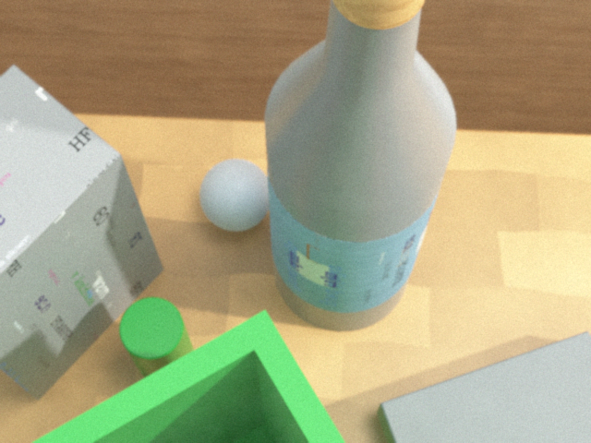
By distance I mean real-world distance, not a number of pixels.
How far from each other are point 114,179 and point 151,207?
152mm

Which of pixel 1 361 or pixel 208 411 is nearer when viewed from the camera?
pixel 208 411

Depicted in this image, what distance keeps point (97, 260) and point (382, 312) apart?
0.16 m

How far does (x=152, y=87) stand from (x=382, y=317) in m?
0.53

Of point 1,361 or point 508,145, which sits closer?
point 1,361

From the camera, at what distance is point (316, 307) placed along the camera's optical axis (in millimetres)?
558

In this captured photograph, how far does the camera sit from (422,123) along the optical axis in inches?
15.70

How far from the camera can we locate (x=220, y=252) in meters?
0.61

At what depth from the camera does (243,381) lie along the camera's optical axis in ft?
1.49

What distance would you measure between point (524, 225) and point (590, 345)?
84 millimetres

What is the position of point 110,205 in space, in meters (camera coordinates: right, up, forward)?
(-0.082, 0.007, 0.482)

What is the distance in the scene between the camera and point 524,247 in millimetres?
610

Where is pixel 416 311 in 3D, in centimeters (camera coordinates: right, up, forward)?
(6.7, -4.9, 59.7)

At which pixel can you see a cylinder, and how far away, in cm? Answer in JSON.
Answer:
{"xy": [153, 334], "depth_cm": 52.5}

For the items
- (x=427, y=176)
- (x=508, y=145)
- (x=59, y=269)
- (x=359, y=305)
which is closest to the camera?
(x=427, y=176)

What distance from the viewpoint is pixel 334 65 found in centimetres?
36.8

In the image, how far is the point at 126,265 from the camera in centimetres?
55.0

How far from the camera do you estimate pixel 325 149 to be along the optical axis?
0.40m
